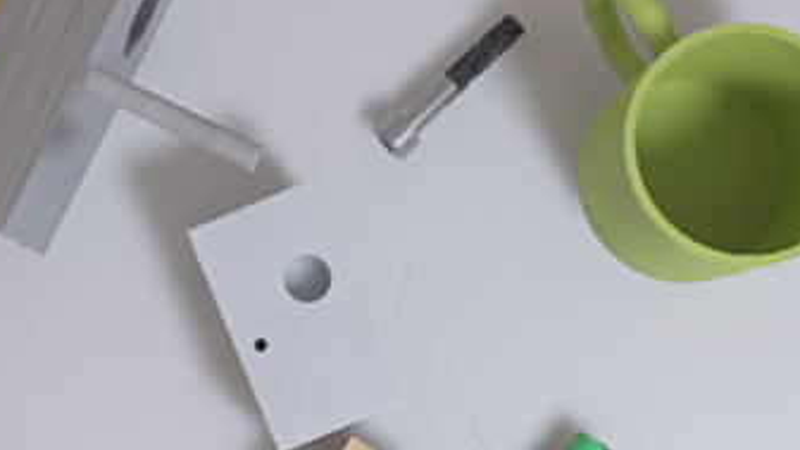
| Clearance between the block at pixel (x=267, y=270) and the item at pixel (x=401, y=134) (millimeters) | 30 |
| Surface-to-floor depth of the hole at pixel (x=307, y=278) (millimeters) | 14 |
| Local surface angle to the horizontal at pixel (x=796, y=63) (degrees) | 90 |
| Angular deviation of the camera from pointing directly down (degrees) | 7 |
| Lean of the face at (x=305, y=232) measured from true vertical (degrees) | 90 |
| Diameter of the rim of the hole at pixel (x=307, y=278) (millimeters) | 15 |
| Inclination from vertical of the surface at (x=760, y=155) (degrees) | 90 |
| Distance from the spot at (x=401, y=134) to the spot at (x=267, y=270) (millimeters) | 72 |
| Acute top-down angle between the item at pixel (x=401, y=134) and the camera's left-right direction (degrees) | 43 |
